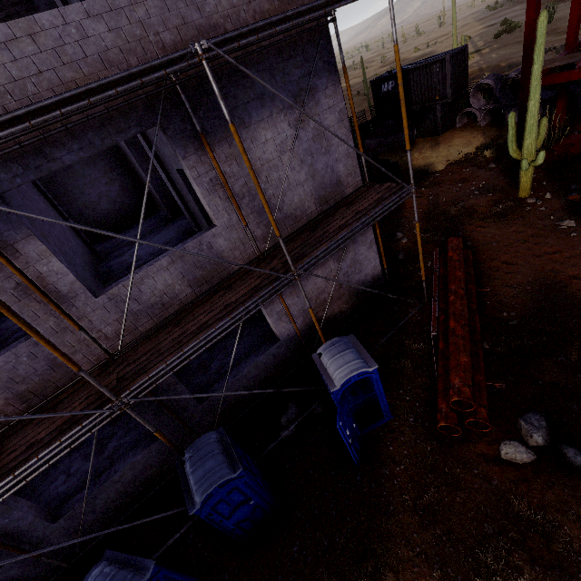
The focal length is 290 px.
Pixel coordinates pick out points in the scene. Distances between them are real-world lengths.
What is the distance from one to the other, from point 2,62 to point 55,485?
1094cm

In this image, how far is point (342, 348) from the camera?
6.64m

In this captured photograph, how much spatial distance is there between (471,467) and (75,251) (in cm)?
1232

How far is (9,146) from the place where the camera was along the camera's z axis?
4520mm

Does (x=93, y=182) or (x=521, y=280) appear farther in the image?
(x=93, y=182)

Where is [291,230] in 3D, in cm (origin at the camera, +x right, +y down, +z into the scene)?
(4, -164, 789)

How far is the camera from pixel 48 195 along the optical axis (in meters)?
10.9

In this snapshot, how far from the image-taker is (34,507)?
668cm

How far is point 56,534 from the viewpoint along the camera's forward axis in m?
6.93

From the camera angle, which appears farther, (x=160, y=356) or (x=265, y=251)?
(x=265, y=251)

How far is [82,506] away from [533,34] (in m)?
21.6

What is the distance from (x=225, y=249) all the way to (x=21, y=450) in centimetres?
518

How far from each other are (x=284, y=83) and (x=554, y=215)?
1144 cm

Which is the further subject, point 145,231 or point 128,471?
point 145,231

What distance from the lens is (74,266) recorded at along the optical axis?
7.92 m

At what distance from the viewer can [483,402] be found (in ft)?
21.2

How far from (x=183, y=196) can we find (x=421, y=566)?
10922 mm

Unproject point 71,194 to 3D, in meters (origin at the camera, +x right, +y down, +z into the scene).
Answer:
(-10.87, -4.75, 14.40)

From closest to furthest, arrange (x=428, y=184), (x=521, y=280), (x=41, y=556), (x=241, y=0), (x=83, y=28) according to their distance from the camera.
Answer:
(x=83, y=28)
(x=241, y=0)
(x=41, y=556)
(x=521, y=280)
(x=428, y=184)

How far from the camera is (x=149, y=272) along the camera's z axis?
623cm

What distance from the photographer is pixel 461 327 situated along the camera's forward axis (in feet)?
25.0

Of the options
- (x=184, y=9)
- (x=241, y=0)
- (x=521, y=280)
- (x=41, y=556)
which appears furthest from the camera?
(x=521, y=280)

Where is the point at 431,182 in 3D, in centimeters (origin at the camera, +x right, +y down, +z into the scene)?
(819, -624, 1686)
